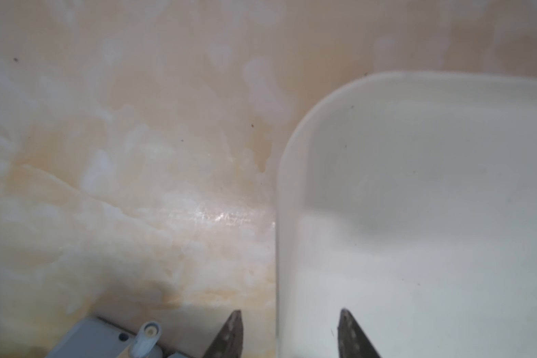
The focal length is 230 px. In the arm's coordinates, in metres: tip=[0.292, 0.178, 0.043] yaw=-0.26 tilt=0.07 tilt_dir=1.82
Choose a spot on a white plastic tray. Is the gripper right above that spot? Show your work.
White plastic tray: at (451, 182)
Spot straight below the gripper: (294, 273)
Offset right in the image ≈ 0.067 m
Offset up in the image ≈ 0.051 m
Image right, in the arm's axes = (cos(yaw), sin(yaw)) = (cos(-0.26), sin(-0.26)) = (0.966, -0.257)
Image up, in the arm's axes = (-sin(yaw), cos(yaw)) = (0.257, 0.966)
Move = offset right × image right + offset up × image up = 0.067 × (0.966, -0.257) + 0.051 × (0.257, 0.966) = (0.078, 0.032) m
New position = tip + move = (0.292, 0.178) + (0.078, 0.032) = (0.370, 0.210) m
Length of the move = √(0.078² + 0.032²) = 0.084 m
Lined up (within 0.02 m)? 0.084 ≥ 0.02, so no
